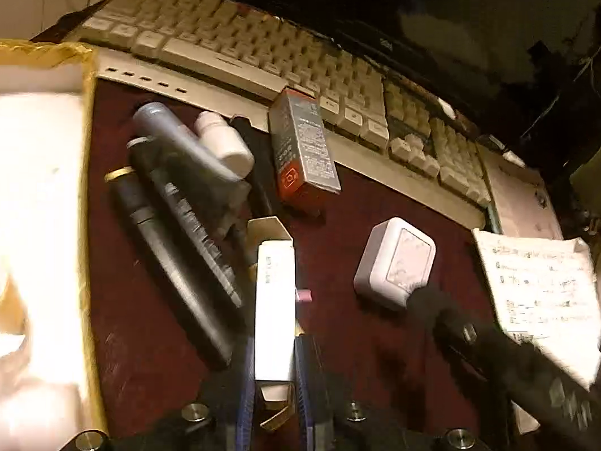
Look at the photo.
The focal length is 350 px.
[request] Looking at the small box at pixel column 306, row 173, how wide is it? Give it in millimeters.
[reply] The small box at pixel column 306, row 173 has a width of 35 millimeters.
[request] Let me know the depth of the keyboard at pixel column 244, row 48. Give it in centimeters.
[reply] The distance from the camera to the keyboard at pixel column 244, row 48 is 25.5 centimeters.
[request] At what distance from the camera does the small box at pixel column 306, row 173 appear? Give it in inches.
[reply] Seen from the camera, the small box at pixel column 306, row 173 lies at a depth of 7.9 inches.
